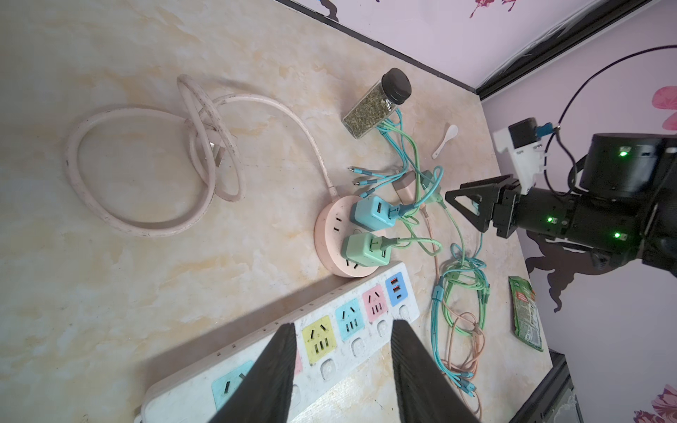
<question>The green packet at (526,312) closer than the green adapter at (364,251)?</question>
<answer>no</answer>
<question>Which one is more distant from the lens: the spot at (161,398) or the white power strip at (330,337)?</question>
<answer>the white power strip at (330,337)</answer>
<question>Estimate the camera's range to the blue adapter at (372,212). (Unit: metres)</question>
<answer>0.275 m</answer>
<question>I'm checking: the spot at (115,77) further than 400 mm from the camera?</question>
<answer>no</answer>
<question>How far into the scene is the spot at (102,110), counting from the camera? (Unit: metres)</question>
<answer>0.219 m</answer>
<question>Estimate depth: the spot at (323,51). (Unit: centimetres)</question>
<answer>39.5 cm</answer>
